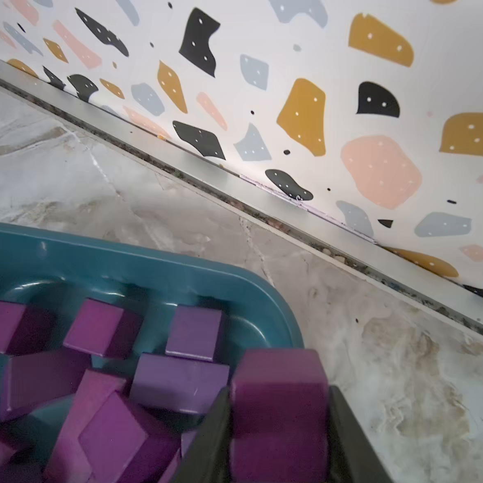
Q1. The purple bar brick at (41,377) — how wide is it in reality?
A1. 3.0 cm

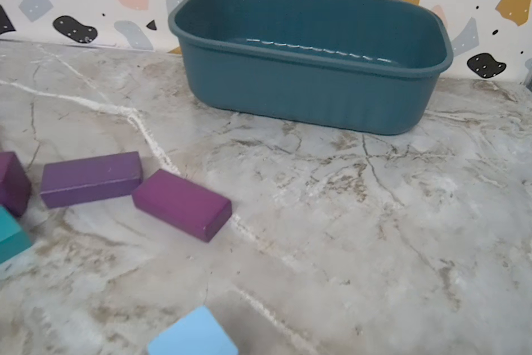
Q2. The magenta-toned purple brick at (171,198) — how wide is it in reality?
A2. 3.0 cm

